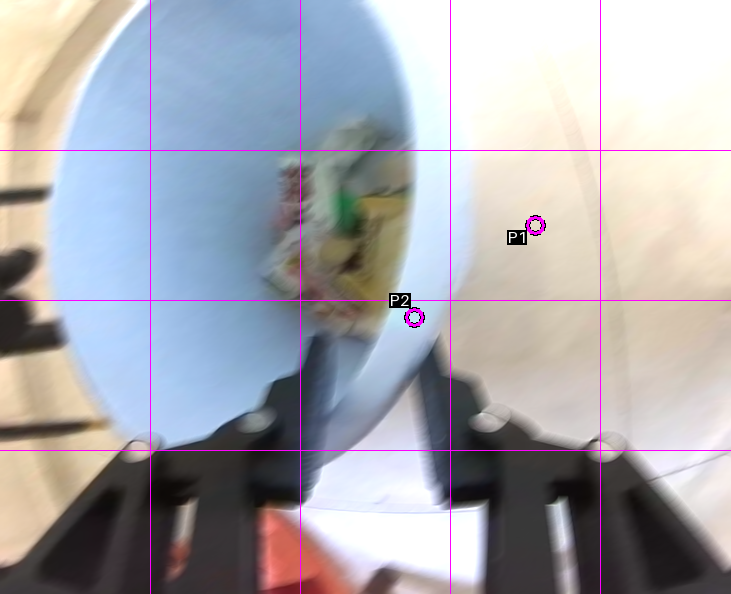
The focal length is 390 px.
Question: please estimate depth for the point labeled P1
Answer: 25.2 centimetres

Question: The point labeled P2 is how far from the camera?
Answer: 9.1 centimetres

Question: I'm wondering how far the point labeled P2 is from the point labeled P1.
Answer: 20.2 centimetres

